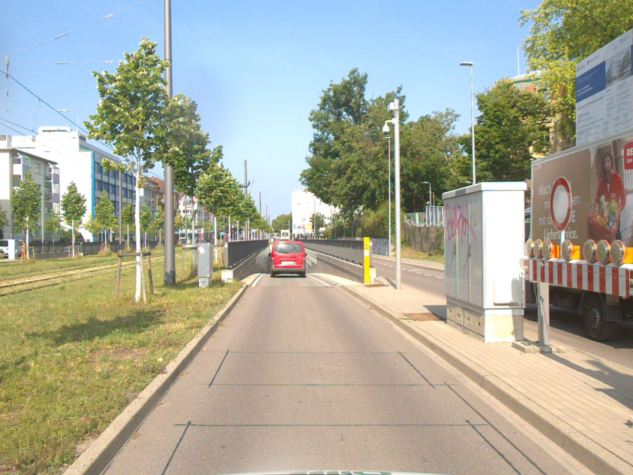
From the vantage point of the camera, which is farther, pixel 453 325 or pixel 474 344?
pixel 453 325

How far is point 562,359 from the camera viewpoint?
781cm

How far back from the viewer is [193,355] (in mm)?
8151

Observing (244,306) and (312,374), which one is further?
(244,306)

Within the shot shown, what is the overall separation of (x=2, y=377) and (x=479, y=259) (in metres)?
6.32

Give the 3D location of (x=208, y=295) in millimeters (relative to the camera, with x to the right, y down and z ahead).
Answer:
(-2975, 1518, 17572)

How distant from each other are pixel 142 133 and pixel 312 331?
7.12 m

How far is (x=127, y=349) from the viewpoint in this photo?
8.52 metres

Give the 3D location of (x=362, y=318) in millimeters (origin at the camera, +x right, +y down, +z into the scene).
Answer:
(948, 1583, 13109)

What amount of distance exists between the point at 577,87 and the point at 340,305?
761 inches

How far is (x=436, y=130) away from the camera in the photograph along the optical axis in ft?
253

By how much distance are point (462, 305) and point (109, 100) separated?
9470mm

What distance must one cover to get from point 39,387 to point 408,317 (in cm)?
754

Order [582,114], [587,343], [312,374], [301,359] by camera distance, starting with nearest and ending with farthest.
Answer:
[312,374]
[301,359]
[587,343]
[582,114]

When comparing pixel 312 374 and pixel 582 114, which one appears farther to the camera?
pixel 582 114

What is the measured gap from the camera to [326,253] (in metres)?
44.3

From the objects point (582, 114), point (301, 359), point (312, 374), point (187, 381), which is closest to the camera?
point (187, 381)

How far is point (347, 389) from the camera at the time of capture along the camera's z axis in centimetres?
675

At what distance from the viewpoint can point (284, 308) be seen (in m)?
15.4

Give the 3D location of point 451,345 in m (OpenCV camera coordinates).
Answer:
(1.88, 1.44, 8.95)

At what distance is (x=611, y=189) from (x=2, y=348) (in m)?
9.06

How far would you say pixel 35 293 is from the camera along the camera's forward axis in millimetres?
20063

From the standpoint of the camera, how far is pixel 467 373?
7519 mm
